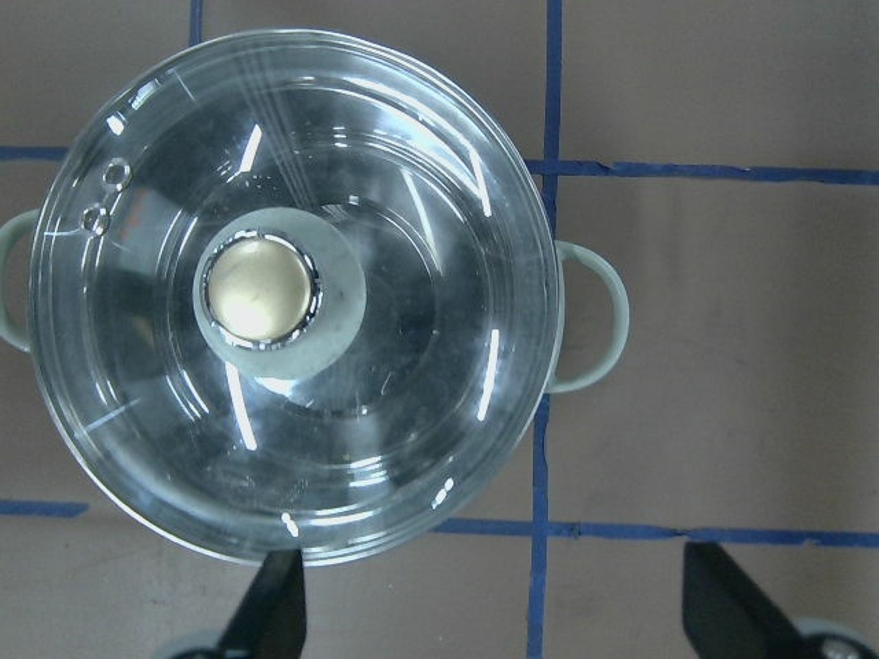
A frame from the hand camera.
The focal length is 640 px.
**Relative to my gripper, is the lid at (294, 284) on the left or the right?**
Left for the lid at (294, 284).

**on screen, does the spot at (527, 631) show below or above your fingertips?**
The spot at (527, 631) appears below the fingertips in the photo.

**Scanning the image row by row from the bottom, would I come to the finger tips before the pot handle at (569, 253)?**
Yes.

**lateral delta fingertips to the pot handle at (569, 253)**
5.2 centimeters to the right, roughly.

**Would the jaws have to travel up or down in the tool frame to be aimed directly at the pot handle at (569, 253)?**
The gripper should go up.

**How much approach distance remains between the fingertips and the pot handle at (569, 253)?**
17.2 centimeters in the pointing direction.

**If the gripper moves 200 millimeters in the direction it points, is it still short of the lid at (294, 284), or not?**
no

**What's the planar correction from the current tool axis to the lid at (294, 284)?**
Move 6.7 centimeters to the left and 6.5 centimeters up.

